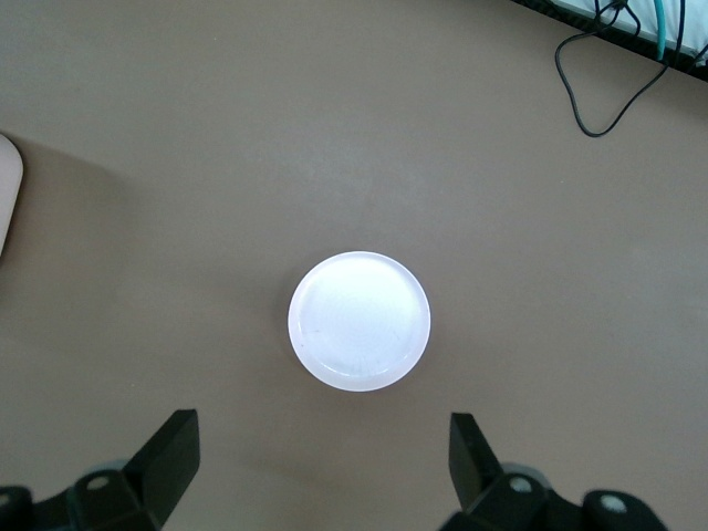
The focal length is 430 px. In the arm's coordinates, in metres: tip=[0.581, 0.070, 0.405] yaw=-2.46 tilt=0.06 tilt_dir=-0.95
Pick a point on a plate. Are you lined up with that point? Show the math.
Plate: at (360, 310)
Where the gripper would land: (344, 294)
Error right in the image ≈ 0.019 m
Error up in the image ≈ -0.021 m
Image right, in the arm's axes = (cos(yaw), sin(yaw)) = (cos(-2.46), sin(-2.46)) = (-0.777, -0.630)
Image up, in the arm's axes = (-sin(yaw), cos(yaw)) = (0.630, -0.777)
Move = error right · image right + error up · image up = 0.019 · (-0.777, -0.630) + (-0.021) · (0.630, -0.777) = (-0.028, 0.004) m
Goal = tip + move = (0.581, 0.070) + (-0.028, 0.004) = (0.553, 0.074) m
Length of the move = √((-0.028)² + 0.004²) = 0.028 m
Lined up (within 0.02 m)? 0.028 ≥ 0.02, so no
